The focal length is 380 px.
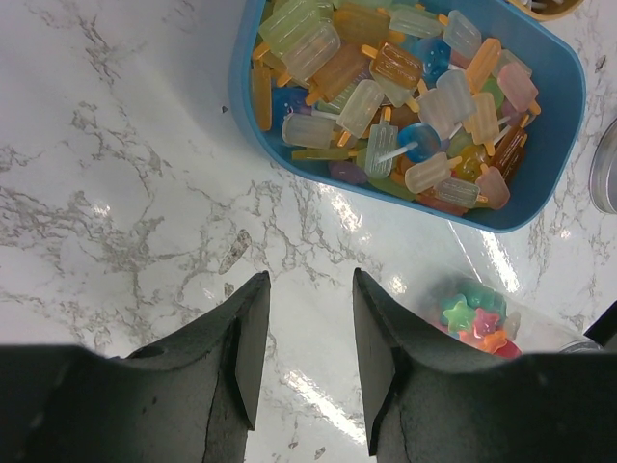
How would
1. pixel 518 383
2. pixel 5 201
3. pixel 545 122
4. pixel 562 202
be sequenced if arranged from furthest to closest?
pixel 562 202 → pixel 545 122 → pixel 5 201 → pixel 518 383

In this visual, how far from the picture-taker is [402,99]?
0.190 m

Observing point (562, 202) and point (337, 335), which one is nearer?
point (337, 335)

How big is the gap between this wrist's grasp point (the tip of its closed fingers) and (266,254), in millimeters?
63

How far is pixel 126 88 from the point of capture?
159mm

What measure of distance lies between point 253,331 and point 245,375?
1.4 cm

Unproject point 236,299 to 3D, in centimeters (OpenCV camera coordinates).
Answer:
(-2.3, 1.9, 11.0)

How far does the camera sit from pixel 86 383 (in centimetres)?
3.5

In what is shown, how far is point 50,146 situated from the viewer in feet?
0.507

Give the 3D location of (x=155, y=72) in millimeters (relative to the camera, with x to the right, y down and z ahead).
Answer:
(-68, -69, 162)

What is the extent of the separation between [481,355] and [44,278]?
181mm

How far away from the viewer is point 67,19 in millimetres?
145

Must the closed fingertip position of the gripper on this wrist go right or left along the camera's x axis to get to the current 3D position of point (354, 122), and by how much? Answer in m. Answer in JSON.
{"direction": "right", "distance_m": 0.021}

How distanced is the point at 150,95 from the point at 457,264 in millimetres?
216

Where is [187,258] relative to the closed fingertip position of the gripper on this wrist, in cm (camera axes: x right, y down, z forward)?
(-6.2, -0.6, 4.1)

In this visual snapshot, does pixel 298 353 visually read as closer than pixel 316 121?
No

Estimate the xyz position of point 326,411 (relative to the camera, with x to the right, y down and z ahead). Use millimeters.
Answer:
(8, 122, 258)

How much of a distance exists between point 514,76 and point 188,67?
0.173 m

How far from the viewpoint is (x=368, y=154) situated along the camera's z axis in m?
0.193

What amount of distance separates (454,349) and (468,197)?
0.542ft

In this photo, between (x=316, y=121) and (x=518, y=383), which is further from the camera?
(x=316, y=121)

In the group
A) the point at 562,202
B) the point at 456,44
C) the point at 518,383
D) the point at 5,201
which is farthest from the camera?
the point at 562,202

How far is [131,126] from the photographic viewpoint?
0.538ft

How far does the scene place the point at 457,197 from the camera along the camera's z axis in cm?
21.9

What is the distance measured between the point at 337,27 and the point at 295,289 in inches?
5.40

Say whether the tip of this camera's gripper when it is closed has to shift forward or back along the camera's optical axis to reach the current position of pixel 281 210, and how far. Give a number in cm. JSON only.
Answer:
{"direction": "forward", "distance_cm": 5.4}

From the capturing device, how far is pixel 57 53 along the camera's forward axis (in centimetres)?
14.7
